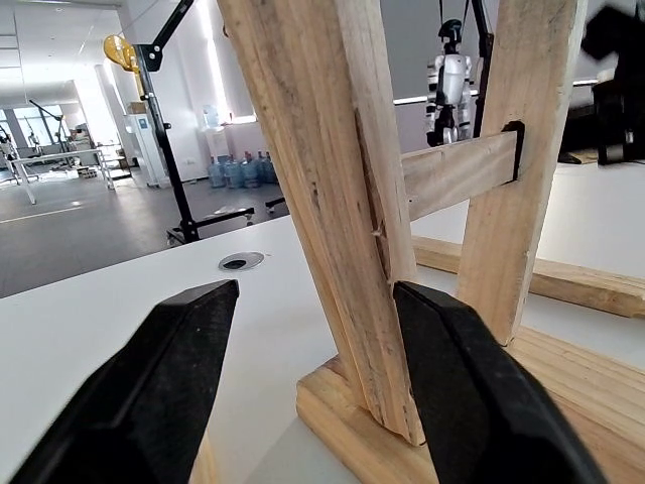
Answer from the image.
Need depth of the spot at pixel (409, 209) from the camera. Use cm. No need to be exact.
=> Maybe 12 centimeters.
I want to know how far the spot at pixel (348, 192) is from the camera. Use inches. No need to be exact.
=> Roughly 4 inches from the viewpoint.
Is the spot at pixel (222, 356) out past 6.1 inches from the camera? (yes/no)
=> No.
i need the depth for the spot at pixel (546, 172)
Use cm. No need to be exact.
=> Roughly 15 centimeters.
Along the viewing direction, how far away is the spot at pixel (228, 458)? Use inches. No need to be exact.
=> It's about 6 inches away.
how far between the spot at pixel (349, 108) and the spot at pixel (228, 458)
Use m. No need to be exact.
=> 0.18 meters or so.
